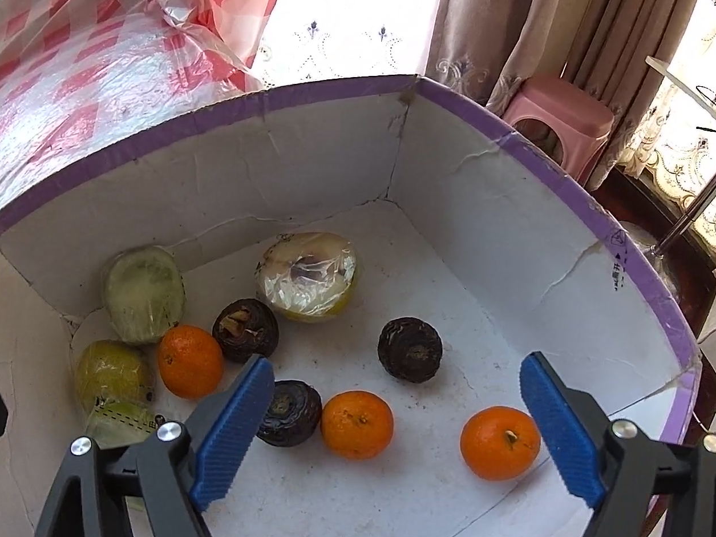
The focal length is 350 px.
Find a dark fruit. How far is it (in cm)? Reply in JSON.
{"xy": [410, 347], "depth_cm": 19.6}
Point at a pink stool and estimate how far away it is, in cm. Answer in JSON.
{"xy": [578, 118], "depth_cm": 79.7}
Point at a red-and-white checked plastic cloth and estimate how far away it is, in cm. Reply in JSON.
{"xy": [144, 28], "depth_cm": 25.2}
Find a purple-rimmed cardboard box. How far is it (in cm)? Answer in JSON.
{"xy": [473, 237], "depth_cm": 23.6}
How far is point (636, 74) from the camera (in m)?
0.884
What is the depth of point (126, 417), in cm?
12.2
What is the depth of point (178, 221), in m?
0.191
